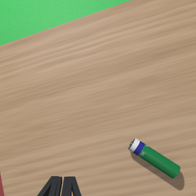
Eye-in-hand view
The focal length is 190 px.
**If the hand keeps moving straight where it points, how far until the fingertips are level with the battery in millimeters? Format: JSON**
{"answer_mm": 80}

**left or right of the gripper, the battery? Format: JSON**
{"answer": "right"}

